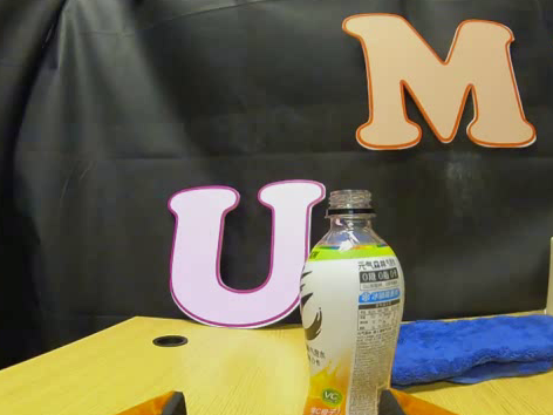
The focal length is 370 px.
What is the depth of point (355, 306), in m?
0.18
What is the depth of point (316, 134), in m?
0.62
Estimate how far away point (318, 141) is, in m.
0.62
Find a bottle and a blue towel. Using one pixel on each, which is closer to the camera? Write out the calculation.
Bottle: pixel (349, 277), depth ≈ 18.1 cm
Blue towel: pixel (490, 347), depth ≈ 33.0 cm
Comparison: 18.1 < 33.0
Closer: bottle
